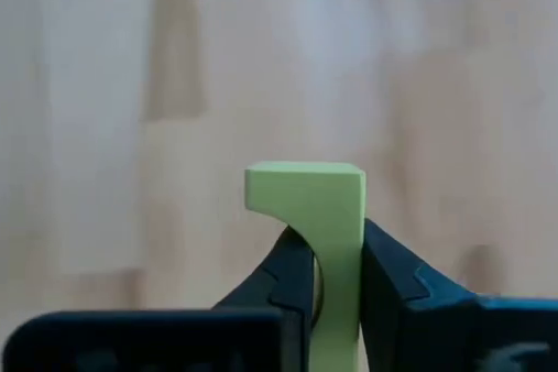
**Question:** How far apart sideways are the gripper tips and the light green block at (x=306, y=190), and in what direction? Use centimeters.
**Answer:** 0.8 cm to the left

**Question:** Report the light green block at (x=306, y=190)'s offset above or below the gripper's aim line in the gripper's frame.
A: 2.2 cm down
B: 2.2 cm up
**Answer:** B: 2.2 cm up

